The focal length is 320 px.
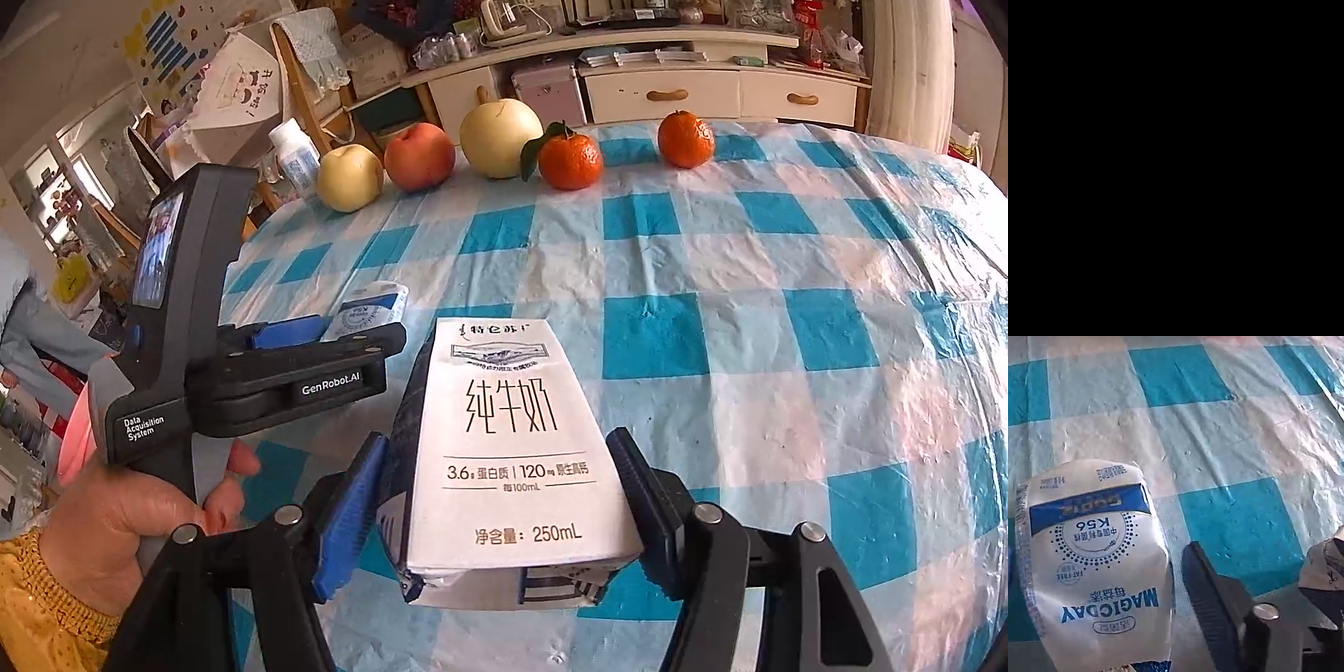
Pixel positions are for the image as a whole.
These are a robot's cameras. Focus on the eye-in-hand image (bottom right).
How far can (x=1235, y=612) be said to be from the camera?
0.09 meters

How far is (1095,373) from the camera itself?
0.18 m

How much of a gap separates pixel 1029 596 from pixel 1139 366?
0.510 feet

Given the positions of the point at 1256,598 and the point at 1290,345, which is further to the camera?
the point at 1290,345

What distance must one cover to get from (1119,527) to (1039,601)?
1.54 inches

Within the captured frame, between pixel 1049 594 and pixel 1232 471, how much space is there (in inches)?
4.30

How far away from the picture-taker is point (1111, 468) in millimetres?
130

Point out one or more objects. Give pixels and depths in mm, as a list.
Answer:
- milk pouch [1098, 571]: 108 mm
- bench [1203, 413]: 184 mm

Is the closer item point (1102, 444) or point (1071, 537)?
point (1071, 537)

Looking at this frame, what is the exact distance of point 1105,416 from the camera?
0.17m

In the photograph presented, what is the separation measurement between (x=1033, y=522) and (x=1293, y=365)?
0.22 metres

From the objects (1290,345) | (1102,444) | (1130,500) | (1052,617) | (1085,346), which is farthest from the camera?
(1290,345)

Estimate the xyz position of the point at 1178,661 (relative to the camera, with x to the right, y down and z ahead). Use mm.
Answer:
(4, 64, 121)

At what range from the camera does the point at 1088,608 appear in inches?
4.00

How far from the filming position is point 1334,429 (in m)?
0.20

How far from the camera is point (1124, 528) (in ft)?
0.38

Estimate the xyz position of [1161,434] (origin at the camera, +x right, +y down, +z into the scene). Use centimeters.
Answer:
(-0.7, -3.7, 17.1)

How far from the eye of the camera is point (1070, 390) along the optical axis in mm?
175
